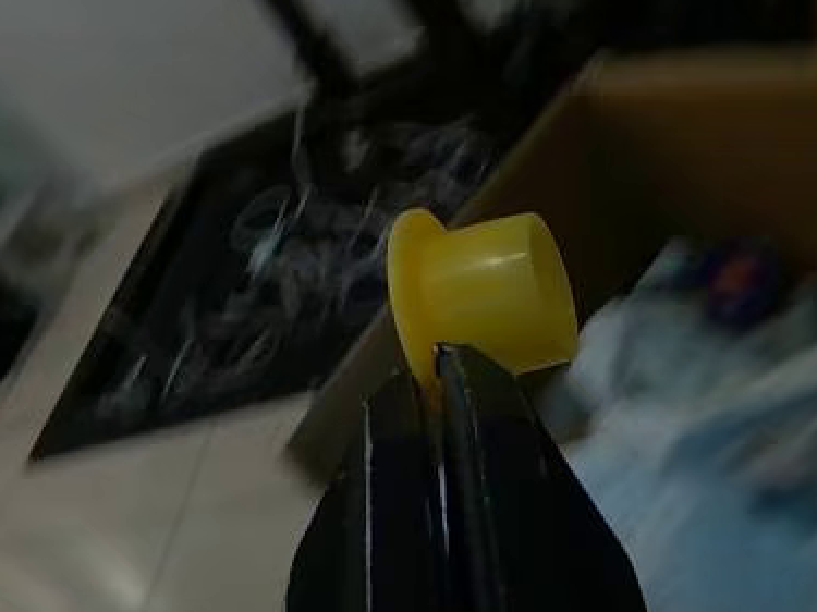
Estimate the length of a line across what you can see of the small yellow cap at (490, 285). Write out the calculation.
Actual size ~ 2.5 cm
Endpoints: (393, 317), (563, 262)
Size in the image = sqrt((563 - 393)**2 + (317 - 262)**2) = 179 px
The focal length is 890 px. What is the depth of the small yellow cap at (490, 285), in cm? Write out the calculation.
Distance = focal length * actual size / size in the image = 890 * 2.5 / 179 = 12.4 cm
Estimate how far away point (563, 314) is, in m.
0.122
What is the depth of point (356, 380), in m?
0.449
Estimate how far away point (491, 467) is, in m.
0.080
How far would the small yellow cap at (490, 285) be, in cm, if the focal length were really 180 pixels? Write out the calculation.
Distance = focal length * actual size / size in the image = 180 * 2.5 / 179 = 2.5 cm
